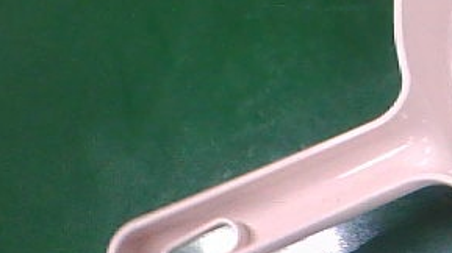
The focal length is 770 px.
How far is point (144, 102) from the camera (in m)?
0.401
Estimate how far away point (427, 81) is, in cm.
30.3
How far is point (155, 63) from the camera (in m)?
0.404
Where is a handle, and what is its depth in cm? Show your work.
Location: (347, 175)
Edges: (253, 172), (285, 244)
Span in pixels = sqrt((285 - 253)^2 + (244 - 172)^2) = 79 px
Physical span ≈ 2.9 cm
Distance = focal length * physical span / span in pixels = 770 * 2.9 / 79 = 28.3 cm
